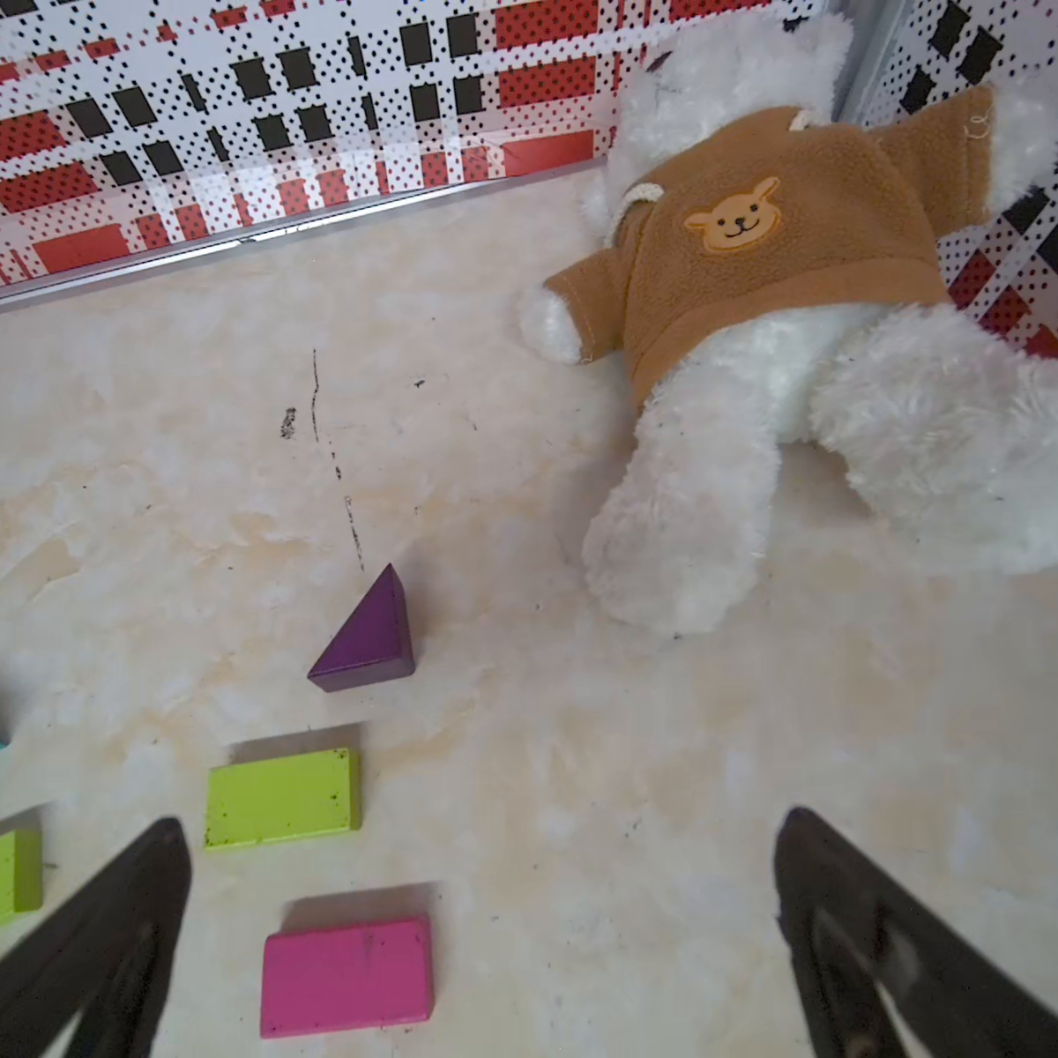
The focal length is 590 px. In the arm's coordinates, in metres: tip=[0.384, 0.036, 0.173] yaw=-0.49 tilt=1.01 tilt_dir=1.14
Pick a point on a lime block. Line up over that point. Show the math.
Lime block: at (281, 800)
Spot straight below the gripper: (506, 887)
Error right in the image ≈ -0.089 m
Error up in the image ≈ 0.027 m
Image right, in the arm's axes = (cos(yaw), sin(yaw)) = (cos(-0.49), sin(-0.49)) = (0.882, -0.471)
Image up, in the arm's axes = (-sin(yaw), cos(yaw)) = (0.471, 0.882)
Move = error right * image right + error up * image up = -0.089 * (0.882, -0.471) + 0.027 * (0.471, 0.882) = (-0.066, 0.066) m
Goal = tip + move = (0.384, 0.036) + (-0.066, 0.066) = (0.318, 0.102) m
Length of the move = sqrt((-0.066)^2 + 0.066^2) = 0.093 m
Lined up to begin with (within 0.02 m)? 0.093 >= 0.02, so no
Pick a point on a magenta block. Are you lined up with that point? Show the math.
Magenta block: at (346, 976)
Spot straight below the gripper: (506, 887)
Error right in the image ≈ -0.057 m
Error up in the image ≈ -0.026 m
Image right, in the arm's axes = (cos(yaw), sin(yaw)) = (cos(-0.49), sin(-0.49)) = (0.882, -0.471)
Image up, in the arm's axes = (-sin(yaw), cos(yaw)) = (0.471, 0.882)
Move = error right * image right + error up * image up = -0.057 * (0.882, -0.471) + (-0.026) * (0.471, 0.882) = (-0.063, 0.004) m
Goal = tip + move = (0.384, 0.036) + (-0.063, 0.004) = (0.321, 0.040) m
Length of the move = sqrt((-0.063)^2 + 0.004^2) = 0.063 m
Lined up (within 0.02 m)? 0.063 >= 0.02, so no
